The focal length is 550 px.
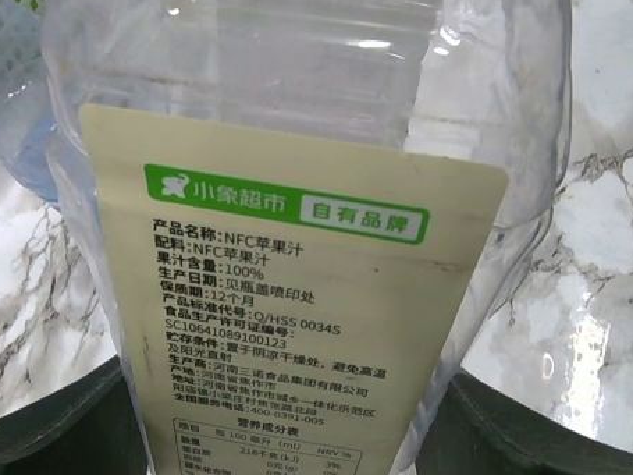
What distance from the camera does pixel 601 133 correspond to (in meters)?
0.300

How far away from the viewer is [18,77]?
0.208 meters

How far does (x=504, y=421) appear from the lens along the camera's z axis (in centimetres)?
8.7

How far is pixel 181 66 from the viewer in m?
0.064

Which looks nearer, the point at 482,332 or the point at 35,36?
the point at 35,36

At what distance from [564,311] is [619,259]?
0.129 ft

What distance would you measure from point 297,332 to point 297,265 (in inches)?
0.53

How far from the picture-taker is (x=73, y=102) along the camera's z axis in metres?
0.065

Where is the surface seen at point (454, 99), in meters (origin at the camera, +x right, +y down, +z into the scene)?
(0.016, -0.016, 0.064)

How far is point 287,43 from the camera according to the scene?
0.064m

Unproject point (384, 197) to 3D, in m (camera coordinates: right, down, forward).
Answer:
(0.008, -0.005, 0.066)

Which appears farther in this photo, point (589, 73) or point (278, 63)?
point (589, 73)

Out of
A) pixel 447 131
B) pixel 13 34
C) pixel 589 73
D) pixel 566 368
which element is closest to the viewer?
pixel 447 131

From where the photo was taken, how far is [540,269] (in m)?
0.265

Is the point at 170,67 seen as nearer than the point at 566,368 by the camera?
Yes

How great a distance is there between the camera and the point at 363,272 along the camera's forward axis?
0.073 meters

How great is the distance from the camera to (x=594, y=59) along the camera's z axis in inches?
12.87

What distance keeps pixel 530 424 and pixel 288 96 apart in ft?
0.210

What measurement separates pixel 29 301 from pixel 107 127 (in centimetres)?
27.6

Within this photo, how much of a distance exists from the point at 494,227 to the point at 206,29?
42 millimetres

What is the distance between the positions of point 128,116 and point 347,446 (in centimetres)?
7.1

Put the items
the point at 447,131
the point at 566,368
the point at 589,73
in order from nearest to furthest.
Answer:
the point at 447,131
the point at 566,368
the point at 589,73

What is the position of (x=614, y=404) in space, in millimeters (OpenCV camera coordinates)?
(128, 72, 229)
